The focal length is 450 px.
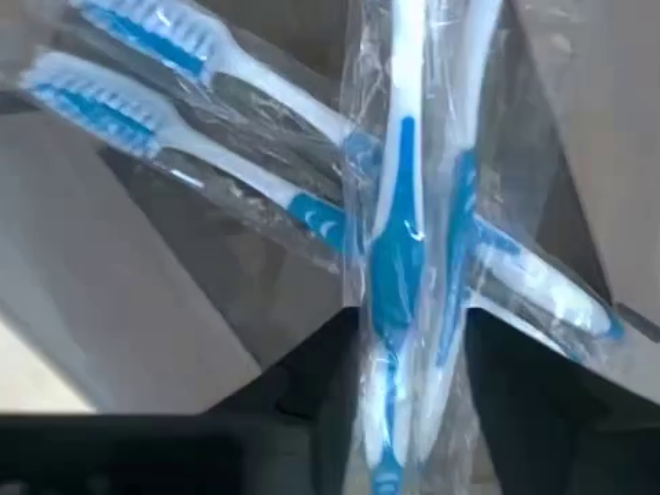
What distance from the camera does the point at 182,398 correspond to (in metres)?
0.156

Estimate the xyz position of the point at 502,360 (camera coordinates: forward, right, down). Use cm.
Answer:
(7.8, 3.2, 2.1)

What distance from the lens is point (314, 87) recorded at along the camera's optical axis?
0.391ft

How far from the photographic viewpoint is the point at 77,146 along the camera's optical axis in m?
0.128

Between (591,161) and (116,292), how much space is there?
15.4cm

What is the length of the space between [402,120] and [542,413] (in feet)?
0.215

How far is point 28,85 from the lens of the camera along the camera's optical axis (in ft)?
0.393

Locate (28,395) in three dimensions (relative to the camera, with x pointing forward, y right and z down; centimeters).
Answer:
(15.6, -10.0, 4.9)

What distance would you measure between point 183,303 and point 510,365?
0.339ft

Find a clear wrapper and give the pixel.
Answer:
[399,235]

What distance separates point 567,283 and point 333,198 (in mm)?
80

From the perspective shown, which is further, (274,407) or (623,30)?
(623,30)

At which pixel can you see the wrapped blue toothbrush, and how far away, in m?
[392,323], 0.102 m

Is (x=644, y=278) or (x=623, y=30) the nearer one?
(x=623, y=30)

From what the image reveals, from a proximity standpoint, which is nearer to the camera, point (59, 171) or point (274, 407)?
point (274, 407)

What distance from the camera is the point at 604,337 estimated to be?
0.500ft

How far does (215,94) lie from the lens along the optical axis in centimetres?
11.5

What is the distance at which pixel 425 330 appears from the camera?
0.346ft

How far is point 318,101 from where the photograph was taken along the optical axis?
116 mm
